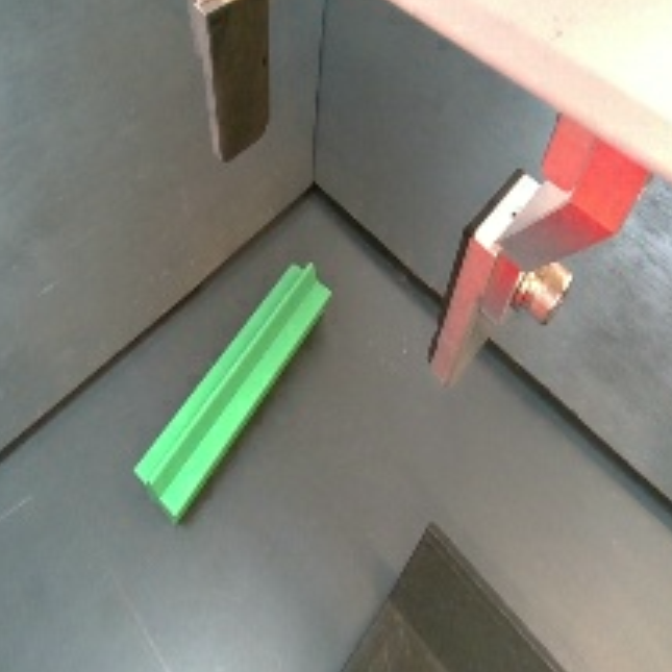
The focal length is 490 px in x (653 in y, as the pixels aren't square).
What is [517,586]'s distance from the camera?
280 mm

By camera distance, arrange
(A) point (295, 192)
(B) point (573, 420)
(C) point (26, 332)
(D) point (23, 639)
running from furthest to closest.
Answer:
(A) point (295, 192) > (B) point (573, 420) > (C) point (26, 332) > (D) point (23, 639)

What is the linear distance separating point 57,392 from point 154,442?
0.222 ft

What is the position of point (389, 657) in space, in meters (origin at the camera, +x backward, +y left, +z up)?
(-0.253, -0.027, -0.124)

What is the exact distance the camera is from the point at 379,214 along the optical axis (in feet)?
1.25

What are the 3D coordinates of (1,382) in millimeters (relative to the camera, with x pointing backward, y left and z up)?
(-283, 204, -22)

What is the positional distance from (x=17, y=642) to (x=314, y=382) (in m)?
0.20

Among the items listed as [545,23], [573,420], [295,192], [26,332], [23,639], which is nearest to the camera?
[545,23]

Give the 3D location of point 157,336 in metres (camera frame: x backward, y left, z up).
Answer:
(-0.340, 0.126, 0.000)

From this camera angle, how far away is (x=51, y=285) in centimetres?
29.6

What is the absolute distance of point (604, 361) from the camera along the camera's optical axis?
0.31 m

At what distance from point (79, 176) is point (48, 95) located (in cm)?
4.0

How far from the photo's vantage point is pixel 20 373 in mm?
289

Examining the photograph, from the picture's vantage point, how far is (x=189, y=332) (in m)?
0.34

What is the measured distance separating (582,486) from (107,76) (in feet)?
1.18

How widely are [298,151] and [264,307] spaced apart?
4.76 inches

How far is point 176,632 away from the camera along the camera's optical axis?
0.26 metres

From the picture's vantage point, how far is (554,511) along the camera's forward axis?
0.30 metres

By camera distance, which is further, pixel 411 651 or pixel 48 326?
pixel 48 326

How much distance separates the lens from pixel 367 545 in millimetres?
284

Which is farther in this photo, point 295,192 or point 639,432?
point 295,192

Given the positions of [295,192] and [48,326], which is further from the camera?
[295,192]

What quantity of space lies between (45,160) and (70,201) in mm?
23
